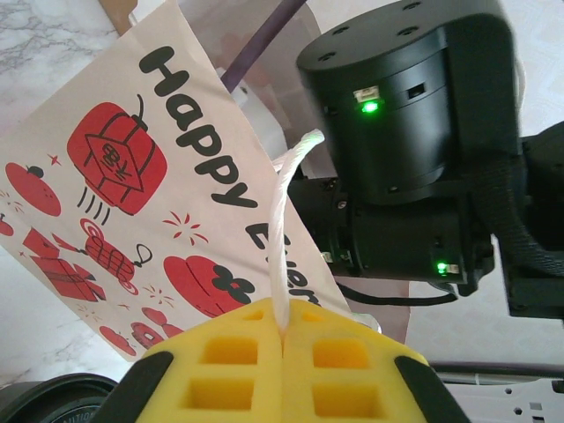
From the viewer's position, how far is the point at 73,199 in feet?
0.607

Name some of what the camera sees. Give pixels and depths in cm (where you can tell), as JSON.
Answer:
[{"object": "bag", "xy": [132, 176], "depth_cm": 15.5}, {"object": "cord", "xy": [280, 220]}]

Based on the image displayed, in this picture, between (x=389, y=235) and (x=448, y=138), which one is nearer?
(x=448, y=138)

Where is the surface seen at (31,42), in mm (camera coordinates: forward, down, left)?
(318, -156, 232)

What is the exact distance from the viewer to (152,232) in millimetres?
175

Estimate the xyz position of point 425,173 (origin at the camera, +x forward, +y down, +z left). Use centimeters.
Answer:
(12.4, -1.3, -5.2)

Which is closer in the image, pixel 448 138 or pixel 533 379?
pixel 448 138

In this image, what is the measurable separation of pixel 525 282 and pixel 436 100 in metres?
0.076

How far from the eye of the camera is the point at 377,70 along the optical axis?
10.4 centimetres

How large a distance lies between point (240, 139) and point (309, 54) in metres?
0.044

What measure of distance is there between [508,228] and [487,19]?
0.070m

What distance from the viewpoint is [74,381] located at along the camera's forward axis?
0.647ft

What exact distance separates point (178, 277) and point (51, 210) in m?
0.086

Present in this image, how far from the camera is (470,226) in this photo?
13.9 centimetres

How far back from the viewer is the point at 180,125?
12.6 centimetres

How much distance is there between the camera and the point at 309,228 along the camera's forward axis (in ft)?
0.580

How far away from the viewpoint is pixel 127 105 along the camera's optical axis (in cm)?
13.4

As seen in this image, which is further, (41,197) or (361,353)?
(41,197)
